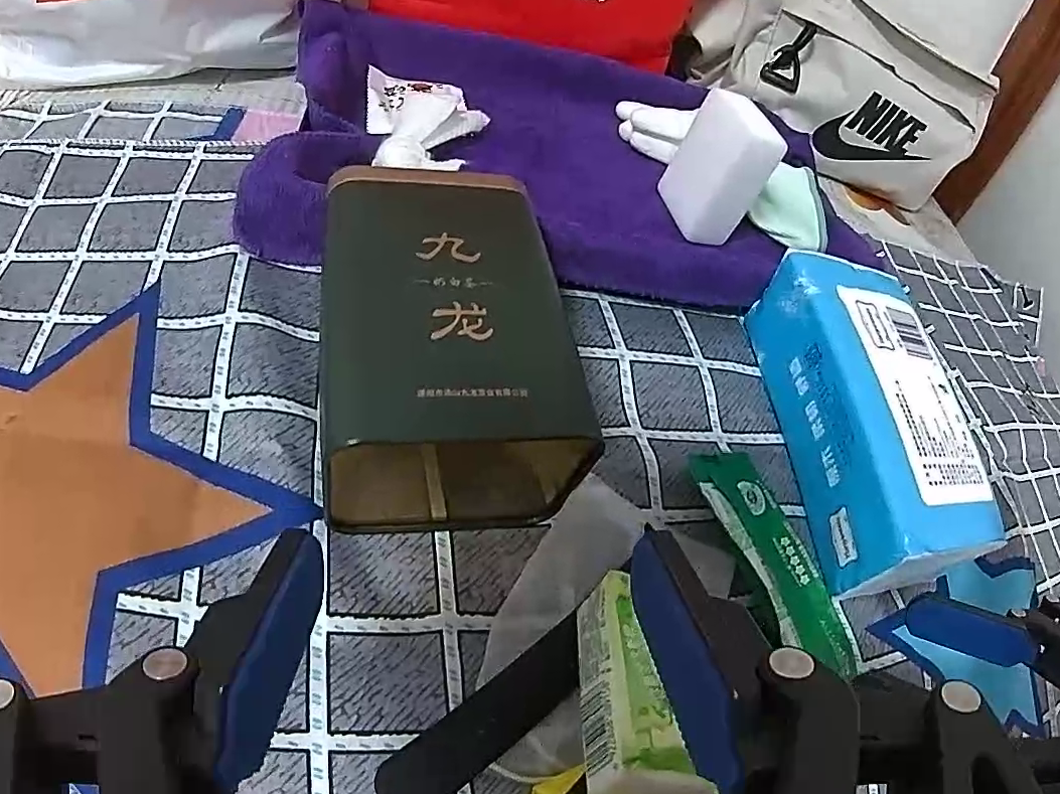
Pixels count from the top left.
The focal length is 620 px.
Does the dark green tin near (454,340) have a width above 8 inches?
No
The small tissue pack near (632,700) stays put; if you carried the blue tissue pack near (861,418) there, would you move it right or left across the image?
Left
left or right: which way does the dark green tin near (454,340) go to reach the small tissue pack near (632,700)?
Right
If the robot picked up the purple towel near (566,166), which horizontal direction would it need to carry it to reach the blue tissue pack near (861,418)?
Right
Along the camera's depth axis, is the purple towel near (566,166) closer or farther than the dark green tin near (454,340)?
Farther
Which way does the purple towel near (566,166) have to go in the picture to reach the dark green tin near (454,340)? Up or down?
Down
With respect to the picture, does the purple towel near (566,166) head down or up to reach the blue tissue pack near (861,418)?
Down
